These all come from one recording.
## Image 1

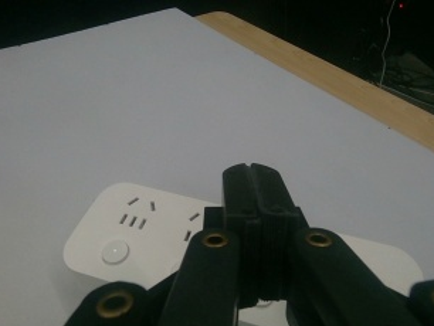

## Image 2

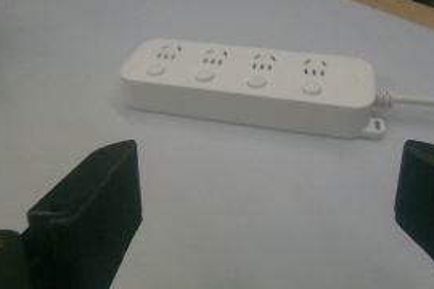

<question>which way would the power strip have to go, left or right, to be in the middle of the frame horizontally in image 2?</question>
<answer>left</answer>
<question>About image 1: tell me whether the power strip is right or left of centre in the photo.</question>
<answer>left</answer>
